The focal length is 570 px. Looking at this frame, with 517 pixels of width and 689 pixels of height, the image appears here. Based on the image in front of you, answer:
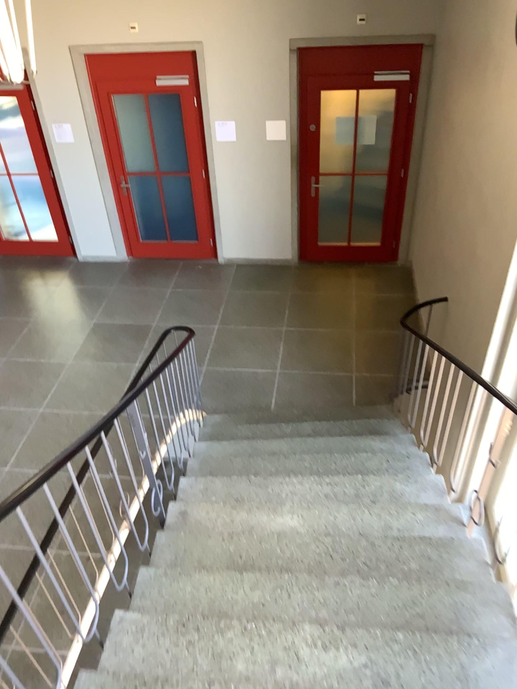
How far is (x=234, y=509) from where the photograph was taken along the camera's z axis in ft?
10.6

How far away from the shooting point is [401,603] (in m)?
2.42

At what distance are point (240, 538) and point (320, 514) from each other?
482 mm

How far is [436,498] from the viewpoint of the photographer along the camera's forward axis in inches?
131

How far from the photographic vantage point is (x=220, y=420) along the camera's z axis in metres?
4.72

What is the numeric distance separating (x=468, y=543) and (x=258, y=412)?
7.35 ft

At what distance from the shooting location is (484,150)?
3619mm

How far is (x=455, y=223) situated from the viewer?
430 cm

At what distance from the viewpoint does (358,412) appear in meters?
4.86

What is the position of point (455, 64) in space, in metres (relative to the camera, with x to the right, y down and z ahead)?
(1.56, -2.16, 4.54)

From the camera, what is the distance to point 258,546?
2.86 m

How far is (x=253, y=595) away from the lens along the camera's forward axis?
2.47 metres

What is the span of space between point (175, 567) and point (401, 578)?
1048mm

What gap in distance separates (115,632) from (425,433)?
94.6 inches

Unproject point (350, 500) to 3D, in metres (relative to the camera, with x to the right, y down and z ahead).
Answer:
(0.53, 0.93, 3.28)

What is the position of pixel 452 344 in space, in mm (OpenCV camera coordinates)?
(1442, 55, 4250)

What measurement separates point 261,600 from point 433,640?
70 cm
